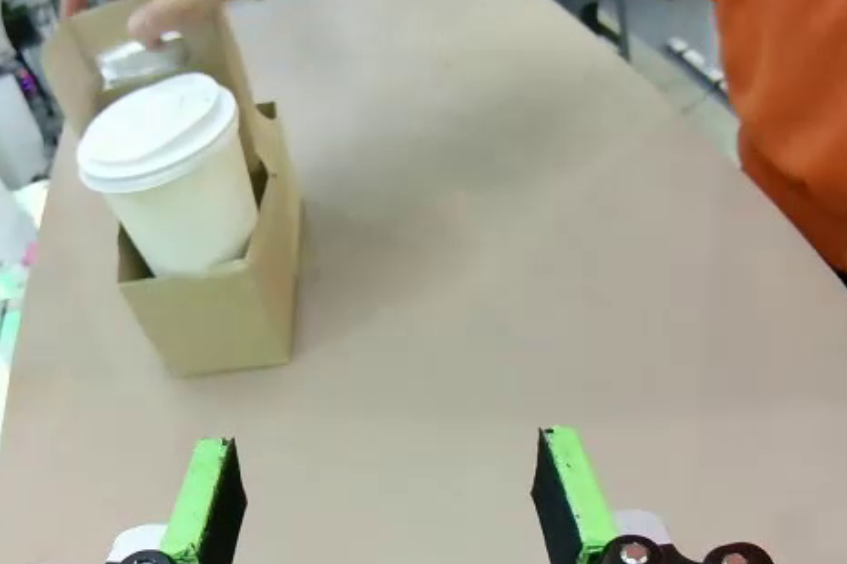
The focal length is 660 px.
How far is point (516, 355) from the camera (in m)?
0.396
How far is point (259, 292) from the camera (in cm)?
38.2
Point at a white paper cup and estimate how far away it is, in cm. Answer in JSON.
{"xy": [161, 151], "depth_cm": 31.4}
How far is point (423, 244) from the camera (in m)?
0.476
